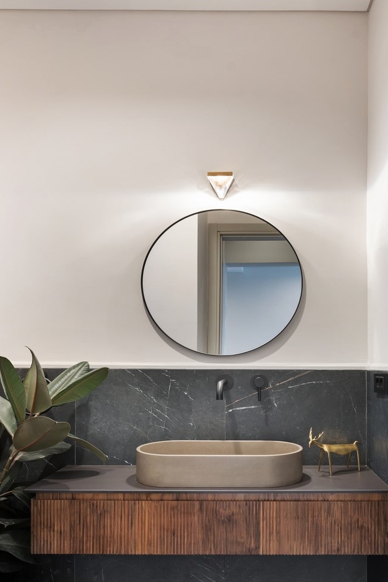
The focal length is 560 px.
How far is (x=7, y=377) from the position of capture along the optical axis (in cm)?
211

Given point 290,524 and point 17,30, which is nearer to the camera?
point 290,524

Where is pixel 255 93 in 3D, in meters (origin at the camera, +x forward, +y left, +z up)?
(2.73, -0.29, 0.92)

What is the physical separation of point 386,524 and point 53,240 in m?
1.90

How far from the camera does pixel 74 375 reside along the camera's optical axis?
238 cm

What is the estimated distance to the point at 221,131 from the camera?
272 cm

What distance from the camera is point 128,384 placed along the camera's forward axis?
258 cm

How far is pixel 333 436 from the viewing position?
8.17 ft

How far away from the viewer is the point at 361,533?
2008 mm

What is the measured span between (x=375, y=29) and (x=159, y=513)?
226 centimetres

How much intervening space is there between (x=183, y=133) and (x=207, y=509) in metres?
1.70

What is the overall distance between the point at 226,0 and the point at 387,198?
120 centimetres

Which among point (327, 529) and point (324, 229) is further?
point (324, 229)

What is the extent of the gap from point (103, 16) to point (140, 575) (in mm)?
2589

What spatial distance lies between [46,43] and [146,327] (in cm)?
142

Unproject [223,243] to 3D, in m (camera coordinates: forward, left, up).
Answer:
(2.65, -0.14, 0.22)

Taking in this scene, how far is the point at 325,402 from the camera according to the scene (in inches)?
99.1

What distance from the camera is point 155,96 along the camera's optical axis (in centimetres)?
275

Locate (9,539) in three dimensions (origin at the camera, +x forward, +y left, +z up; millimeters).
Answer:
(2142, 720, -973)

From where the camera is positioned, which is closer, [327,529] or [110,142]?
[327,529]

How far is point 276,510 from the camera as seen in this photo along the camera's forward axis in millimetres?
2027
